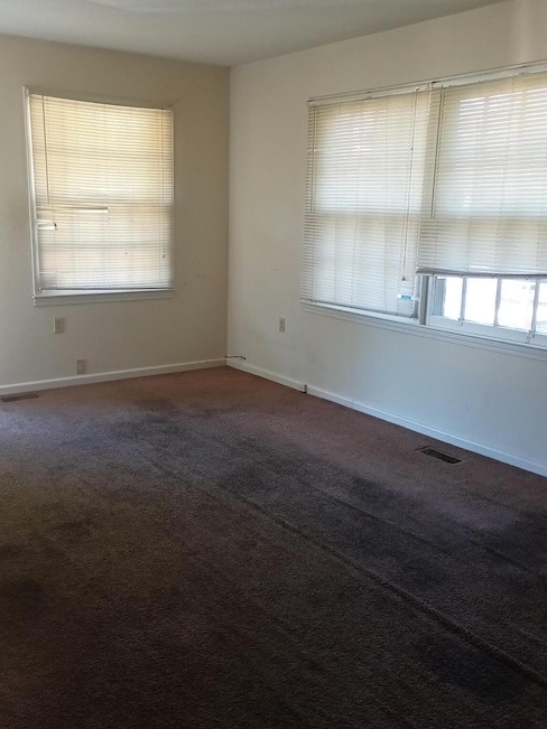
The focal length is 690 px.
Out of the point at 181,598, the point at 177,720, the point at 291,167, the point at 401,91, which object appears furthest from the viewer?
the point at 291,167

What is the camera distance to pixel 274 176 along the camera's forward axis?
535cm

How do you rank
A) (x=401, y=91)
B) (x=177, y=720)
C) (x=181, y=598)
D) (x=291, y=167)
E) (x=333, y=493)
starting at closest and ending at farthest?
1. (x=177, y=720)
2. (x=181, y=598)
3. (x=333, y=493)
4. (x=401, y=91)
5. (x=291, y=167)

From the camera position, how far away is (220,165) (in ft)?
18.9

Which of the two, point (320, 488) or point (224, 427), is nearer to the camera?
point (320, 488)

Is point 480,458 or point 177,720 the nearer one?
point 177,720

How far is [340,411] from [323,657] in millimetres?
2758

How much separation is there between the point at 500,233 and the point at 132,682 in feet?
9.65

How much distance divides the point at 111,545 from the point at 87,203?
3064 mm

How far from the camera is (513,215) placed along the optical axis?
3744 millimetres

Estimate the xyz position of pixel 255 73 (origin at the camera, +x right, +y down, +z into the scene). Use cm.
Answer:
(-15, -229, 539)

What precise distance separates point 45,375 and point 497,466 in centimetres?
329

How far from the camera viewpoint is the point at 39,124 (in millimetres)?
4814

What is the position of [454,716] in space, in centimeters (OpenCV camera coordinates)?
(52, 101, 199)

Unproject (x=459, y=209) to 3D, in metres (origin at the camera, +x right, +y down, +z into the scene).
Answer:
(1.08, -0.90, 4.03)

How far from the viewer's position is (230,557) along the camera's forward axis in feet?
9.29

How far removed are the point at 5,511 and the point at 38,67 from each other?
319cm

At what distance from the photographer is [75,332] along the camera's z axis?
525 cm

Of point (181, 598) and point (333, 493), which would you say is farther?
point (333, 493)

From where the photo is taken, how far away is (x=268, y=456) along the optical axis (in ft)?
13.1

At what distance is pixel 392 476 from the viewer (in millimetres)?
3749

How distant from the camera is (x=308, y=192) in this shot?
5.03 m

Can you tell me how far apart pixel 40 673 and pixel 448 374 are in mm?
2921
